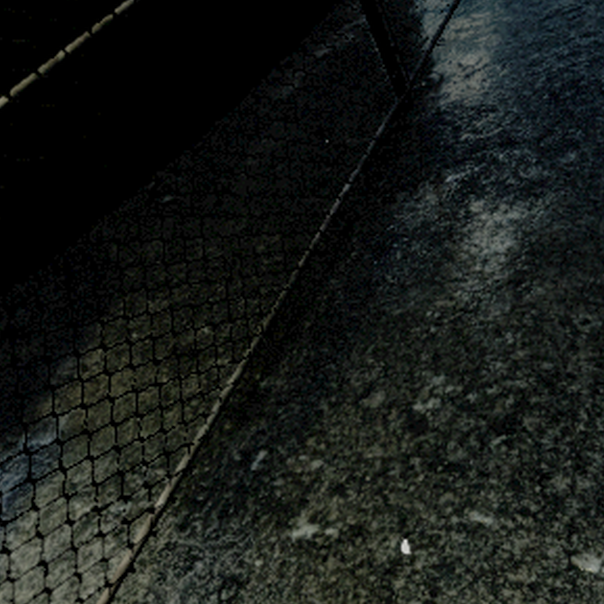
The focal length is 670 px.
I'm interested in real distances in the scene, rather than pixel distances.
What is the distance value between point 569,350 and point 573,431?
0.36 meters

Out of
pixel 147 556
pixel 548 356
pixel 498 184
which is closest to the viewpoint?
pixel 548 356

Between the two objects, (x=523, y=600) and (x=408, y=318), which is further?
(x=408, y=318)

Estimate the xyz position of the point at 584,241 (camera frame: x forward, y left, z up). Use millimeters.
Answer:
(2799, -1237, 264)

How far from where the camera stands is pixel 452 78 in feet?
14.8

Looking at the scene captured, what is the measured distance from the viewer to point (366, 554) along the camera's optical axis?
7.09 ft

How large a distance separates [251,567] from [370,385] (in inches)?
32.8

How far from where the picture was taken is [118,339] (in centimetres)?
391

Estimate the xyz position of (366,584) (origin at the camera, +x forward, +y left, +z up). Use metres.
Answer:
(2.09, -0.21, -0.89)

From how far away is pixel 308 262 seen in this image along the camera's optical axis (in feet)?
11.3

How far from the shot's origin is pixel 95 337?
13.3 feet

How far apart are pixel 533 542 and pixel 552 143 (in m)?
2.23

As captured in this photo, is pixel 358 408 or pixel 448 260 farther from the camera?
pixel 448 260

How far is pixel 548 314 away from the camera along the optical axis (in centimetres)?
256

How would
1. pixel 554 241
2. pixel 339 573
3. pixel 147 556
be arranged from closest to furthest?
pixel 339 573
pixel 147 556
pixel 554 241

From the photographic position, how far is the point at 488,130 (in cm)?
381

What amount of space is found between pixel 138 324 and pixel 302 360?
1280 millimetres

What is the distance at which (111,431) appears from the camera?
3.29 metres

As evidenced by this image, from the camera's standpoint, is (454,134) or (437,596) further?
(454,134)

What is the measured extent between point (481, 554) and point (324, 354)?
1237 mm

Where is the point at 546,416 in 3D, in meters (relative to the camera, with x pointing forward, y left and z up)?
(2.25, -0.86, -0.40)

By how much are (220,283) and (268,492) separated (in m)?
1.58

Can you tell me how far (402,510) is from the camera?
7.28 ft
